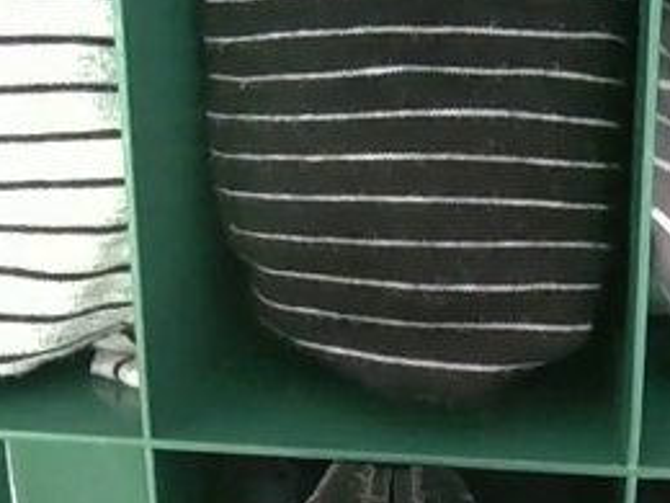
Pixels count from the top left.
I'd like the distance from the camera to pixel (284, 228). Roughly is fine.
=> Around 13cm.
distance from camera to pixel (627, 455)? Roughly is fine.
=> Around 12cm.
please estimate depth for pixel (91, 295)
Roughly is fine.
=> Around 14cm.
